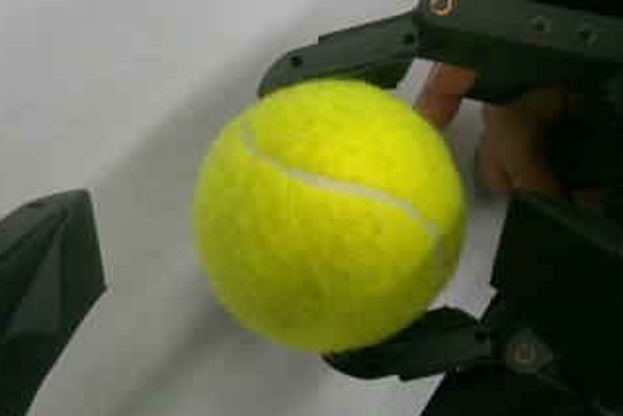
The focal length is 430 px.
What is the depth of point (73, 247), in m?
0.078
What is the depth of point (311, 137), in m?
0.082
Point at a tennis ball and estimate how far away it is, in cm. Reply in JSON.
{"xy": [329, 208], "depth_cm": 8.0}
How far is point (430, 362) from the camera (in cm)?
11.3
